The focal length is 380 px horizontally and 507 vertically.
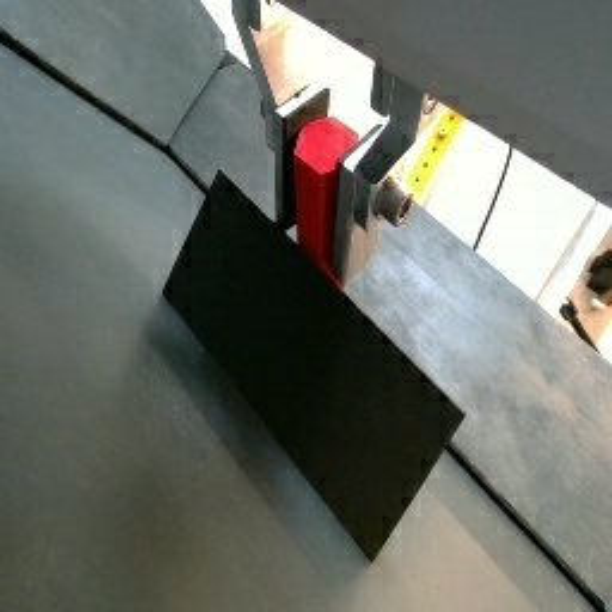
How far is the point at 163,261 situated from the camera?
0.639 ft

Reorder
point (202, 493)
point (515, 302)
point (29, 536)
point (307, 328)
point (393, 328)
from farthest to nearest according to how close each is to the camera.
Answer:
point (515, 302), point (393, 328), point (307, 328), point (202, 493), point (29, 536)

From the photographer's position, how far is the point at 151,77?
443 mm

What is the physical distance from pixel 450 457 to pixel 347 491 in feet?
0.74

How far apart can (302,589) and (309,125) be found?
0.347 feet

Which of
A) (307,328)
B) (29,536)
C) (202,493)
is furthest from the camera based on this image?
(307,328)

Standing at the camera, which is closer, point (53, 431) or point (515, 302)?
point (53, 431)

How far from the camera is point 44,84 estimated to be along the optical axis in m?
0.30

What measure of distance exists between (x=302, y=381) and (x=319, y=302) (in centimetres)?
2.2

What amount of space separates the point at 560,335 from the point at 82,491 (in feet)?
1.50

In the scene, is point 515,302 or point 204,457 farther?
point 515,302

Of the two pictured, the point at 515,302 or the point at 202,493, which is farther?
the point at 515,302

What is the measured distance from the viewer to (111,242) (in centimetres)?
16.8

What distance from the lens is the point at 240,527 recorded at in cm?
9.5

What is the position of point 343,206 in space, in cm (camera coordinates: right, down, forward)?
(1.4, -2.4, 11.9)

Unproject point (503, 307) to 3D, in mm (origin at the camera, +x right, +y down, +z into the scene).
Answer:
(224, -1, 408)

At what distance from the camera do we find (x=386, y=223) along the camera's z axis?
1.479 ft

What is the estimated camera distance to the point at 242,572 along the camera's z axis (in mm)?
85

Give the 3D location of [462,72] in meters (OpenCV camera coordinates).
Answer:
(0.029, -0.031, 0.066)

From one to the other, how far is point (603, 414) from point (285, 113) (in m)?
0.40

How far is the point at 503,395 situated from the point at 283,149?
321 mm

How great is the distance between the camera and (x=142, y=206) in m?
0.24

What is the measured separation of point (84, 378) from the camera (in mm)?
95
